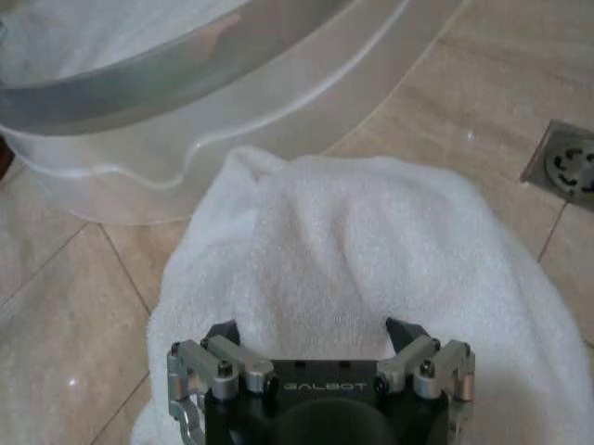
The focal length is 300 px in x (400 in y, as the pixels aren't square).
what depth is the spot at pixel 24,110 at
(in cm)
45.8 centimeters
